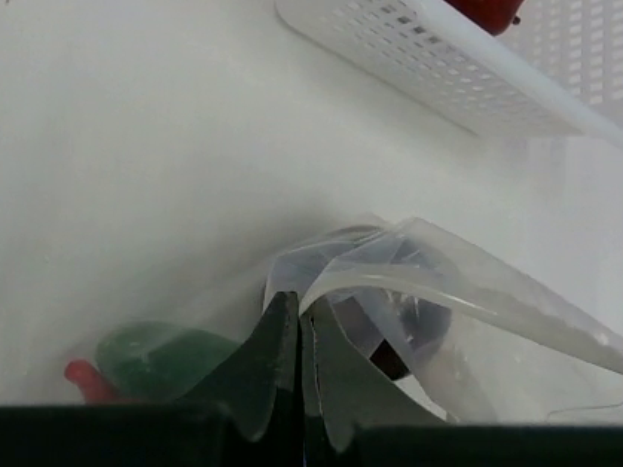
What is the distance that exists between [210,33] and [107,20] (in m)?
0.055

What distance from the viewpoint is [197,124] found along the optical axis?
11.54 inches

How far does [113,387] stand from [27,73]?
14.1 cm

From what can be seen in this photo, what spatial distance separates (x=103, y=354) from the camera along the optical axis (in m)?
0.246

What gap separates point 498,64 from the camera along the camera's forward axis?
0.279 meters

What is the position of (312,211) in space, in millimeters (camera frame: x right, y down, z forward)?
(1, -12, 327)

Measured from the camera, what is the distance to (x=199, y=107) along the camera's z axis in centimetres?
29.5

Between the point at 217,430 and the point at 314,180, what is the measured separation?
29.5 centimetres

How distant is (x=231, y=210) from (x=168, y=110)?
5.8 centimetres

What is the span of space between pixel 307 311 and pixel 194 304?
158 millimetres

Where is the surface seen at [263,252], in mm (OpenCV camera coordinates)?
(-25, 10, 304)

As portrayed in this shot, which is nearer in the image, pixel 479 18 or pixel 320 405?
pixel 320 405

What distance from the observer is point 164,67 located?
0.943 ft

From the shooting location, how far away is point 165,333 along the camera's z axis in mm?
261

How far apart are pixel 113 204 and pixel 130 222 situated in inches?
0.43

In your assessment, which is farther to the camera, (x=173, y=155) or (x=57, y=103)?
(x=173, y=155)

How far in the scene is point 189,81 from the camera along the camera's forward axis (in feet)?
0.965

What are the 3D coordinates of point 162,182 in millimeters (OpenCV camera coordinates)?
(-71, -25, 277)

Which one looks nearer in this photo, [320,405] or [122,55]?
[320,405]

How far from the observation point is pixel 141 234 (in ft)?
0.876

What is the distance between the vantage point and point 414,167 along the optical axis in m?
0.381

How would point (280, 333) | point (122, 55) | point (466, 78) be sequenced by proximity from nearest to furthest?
point (280, 333) < point (122, 55) < point (466, 78)

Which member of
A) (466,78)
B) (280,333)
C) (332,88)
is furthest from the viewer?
(332,88)
